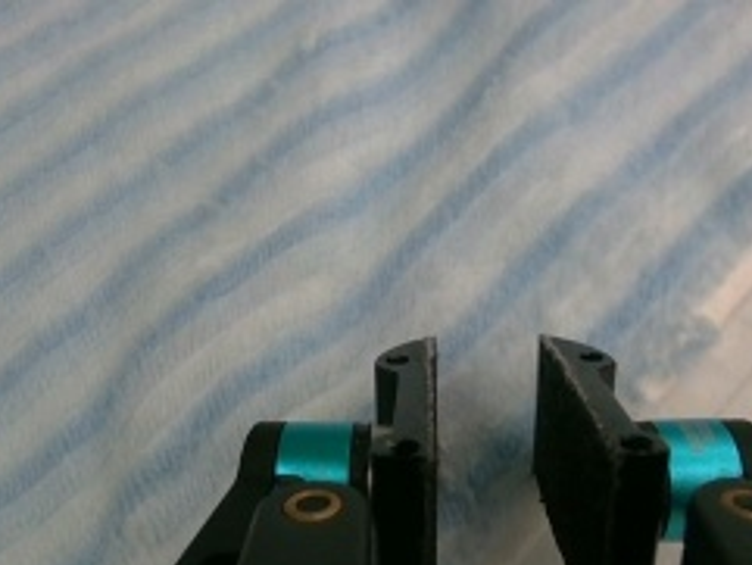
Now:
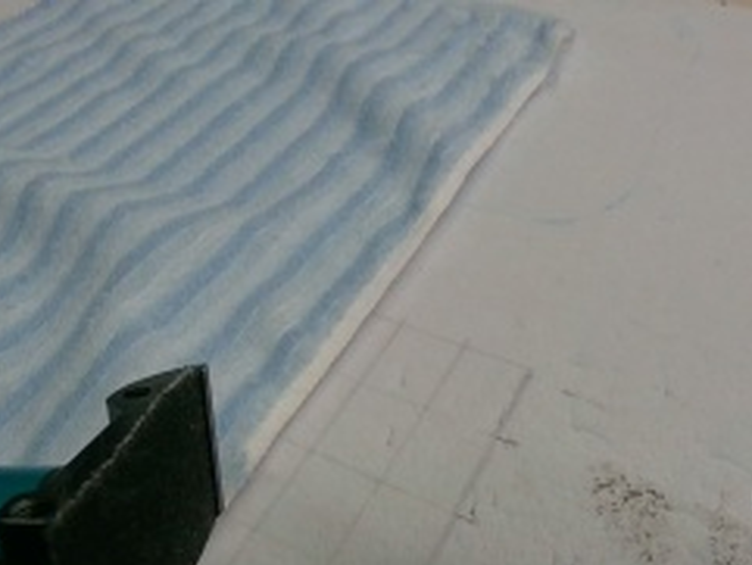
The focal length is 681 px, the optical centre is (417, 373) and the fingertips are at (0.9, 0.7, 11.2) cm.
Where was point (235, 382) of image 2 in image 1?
[680, 222]
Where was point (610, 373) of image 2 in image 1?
out of view
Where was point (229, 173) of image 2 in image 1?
out of view
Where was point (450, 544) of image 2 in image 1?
out of view
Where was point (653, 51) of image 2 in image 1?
out of view
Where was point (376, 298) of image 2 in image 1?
out of view
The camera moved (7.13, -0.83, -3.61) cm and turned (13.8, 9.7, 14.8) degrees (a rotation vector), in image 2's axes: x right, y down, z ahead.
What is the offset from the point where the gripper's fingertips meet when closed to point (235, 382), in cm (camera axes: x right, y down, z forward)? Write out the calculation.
In image 1: (680, 222)
Lens distortion: small
Corrected for the turn = (680, 222) rotated by (-13.8, -9.7, -14.8) degrees = (526, 347)
Disparity in x = 526 − 235 = 291 px
Pixels from centre = 526 − 417 = 109 px
Depth = (focal length × move right − pixels from centre × move ahead) ÷ disparity = (681 × 7.13 − 109 × (-3.61)) ÷ 291 = (4855.53 − (-393.49)) ÷ 291 = 5249.02 ÷ 291 = 18.0 cm
Right of the camera = (x − centre x) × depth ÷ focal length = (235 − 417) × 18.0 ÷ 681 = -4.8 cm
Down from the camera = (y − centre y) × depth ÷ focal length = (382 − 373) × 18.0 ÷ 681 = 0.2 cm
From the fingertips = (right, down, depth) − fingertips = (-4.8, 0.2, 18.0) − (0.9, 0.7, 11.2) = (-5.7, -0.5, 6.8) cm
Between the fingers? no
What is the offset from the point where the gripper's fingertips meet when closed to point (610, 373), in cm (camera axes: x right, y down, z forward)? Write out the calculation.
In image 1: out of view, so can't triangulate
Depth by eye ≈ 18.1 cm
Right of the camera = (x − centre x) × depth ÷ focal length = (610 − 417) × 18.1 ÷ 681 = 5.1 cm
Down from the camera = (y − centre y) × depth ÷ focal length = (373 − 373) × 18.1 ÷ 681 = 0.0 cm
From the fingertips = (right, down, depth) − fingertips = (5.1, 0.0, 18.1) − (0.9, 0.7, 11.2) = (4.2, -0.7, 6.9) cm
Between the fingers? no
